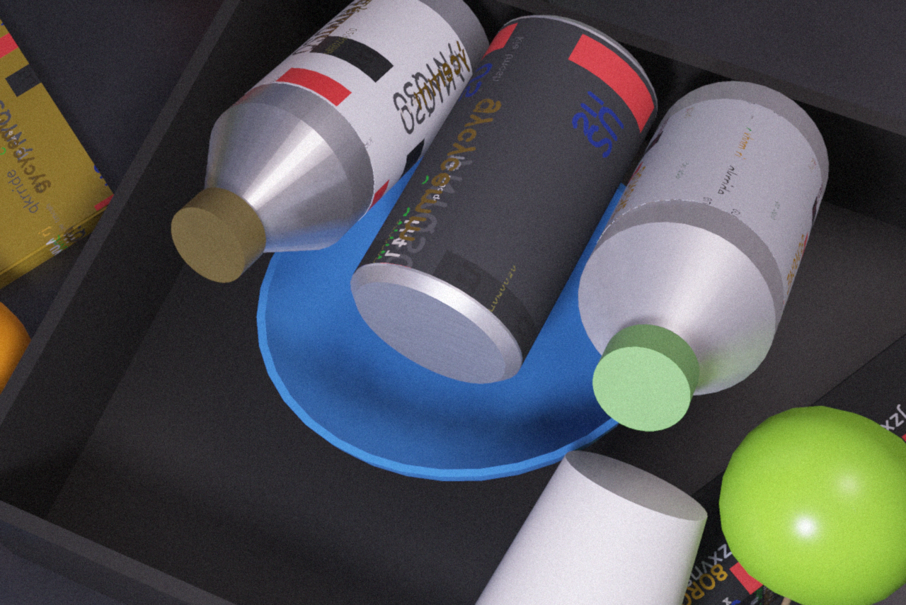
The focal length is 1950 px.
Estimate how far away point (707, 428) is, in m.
0.737
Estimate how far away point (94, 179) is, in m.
0.805
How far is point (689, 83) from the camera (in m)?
0.732
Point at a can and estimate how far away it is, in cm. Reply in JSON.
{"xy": [505, 199], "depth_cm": 65.7}
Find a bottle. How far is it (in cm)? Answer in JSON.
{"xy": [701, 251], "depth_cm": 60.0}
